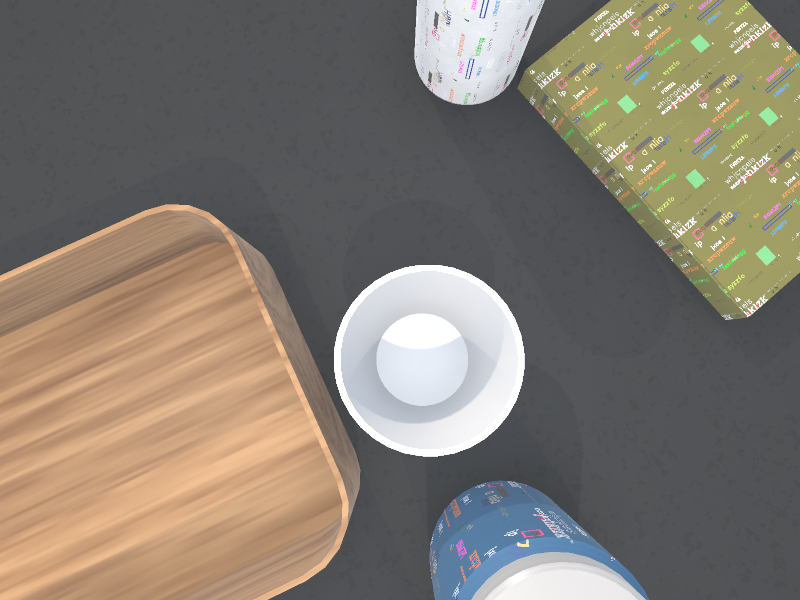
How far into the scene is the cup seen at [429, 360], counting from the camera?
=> Roughly 13.4 inches from the viewpoint.
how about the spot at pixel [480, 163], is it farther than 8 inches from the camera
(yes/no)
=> yes
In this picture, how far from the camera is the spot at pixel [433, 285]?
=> It's roughly 11.3 inches from the lens.
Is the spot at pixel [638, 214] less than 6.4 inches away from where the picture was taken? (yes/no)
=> no
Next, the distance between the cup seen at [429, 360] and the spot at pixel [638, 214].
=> Roughly 6.1 inches.
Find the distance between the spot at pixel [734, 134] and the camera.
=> Roughly 13.2 inches.
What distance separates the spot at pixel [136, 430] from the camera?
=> Estimated at 13.2 inches.
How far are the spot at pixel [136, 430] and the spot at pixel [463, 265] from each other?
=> Approximately 8.6 inches.
